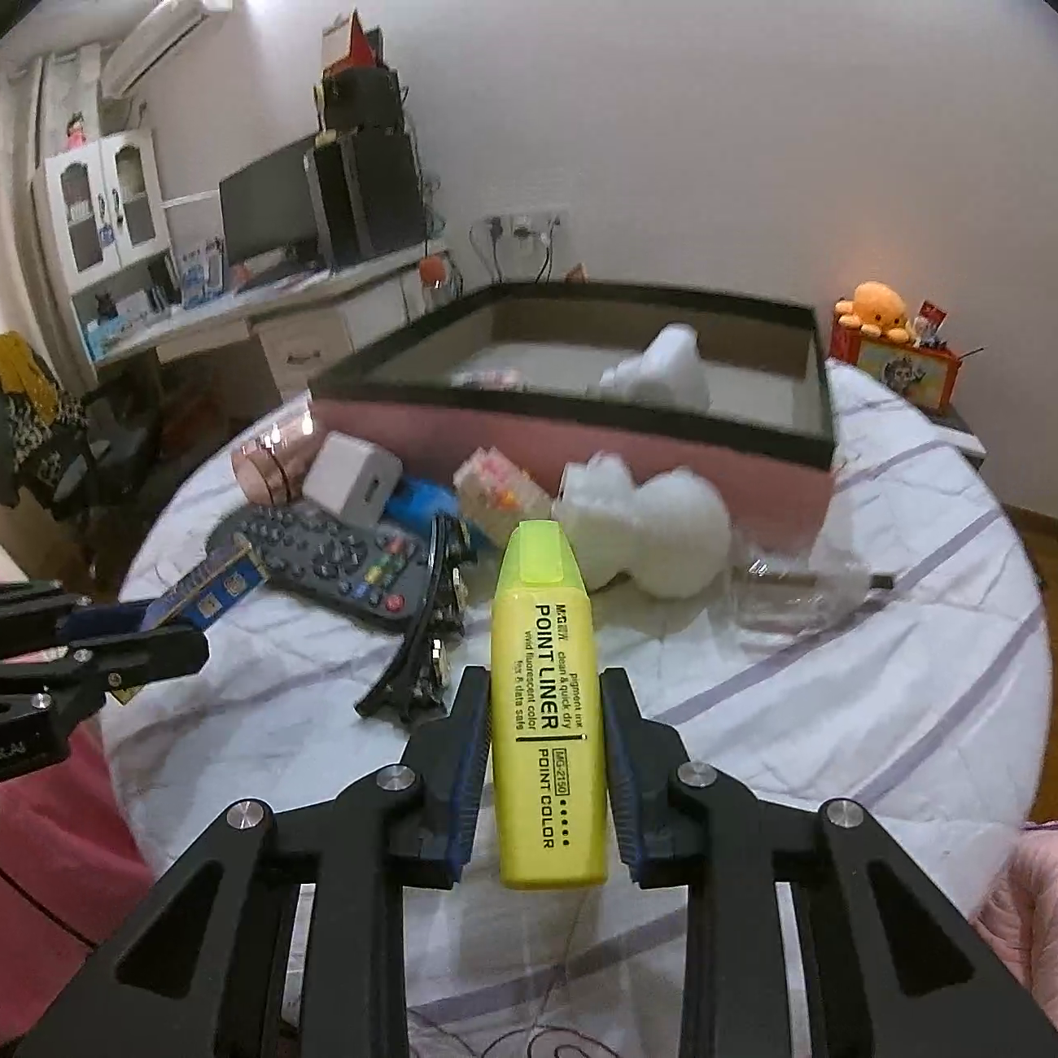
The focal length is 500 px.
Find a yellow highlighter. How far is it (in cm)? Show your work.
Position in the image: (548, 717)
Opposite edges: (491, 706), (600, 699)
Size in the image = √((600 − 491)² + (706 − 699)²) = 109 px
Real size ≈ 2.3 cm
Distance = focal length × real size ÷ size in the image = 500 × 2.3 ÷ 109 = 10.6 cm
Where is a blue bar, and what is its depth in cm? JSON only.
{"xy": [214, 587], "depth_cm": 15.2}
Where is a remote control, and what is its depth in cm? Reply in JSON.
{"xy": [332, 562], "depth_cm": 20.8}
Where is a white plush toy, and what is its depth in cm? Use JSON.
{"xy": [649, 530], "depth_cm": 17.2}
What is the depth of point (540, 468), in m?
0.23
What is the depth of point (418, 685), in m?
0.16
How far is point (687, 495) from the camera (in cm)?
17.4
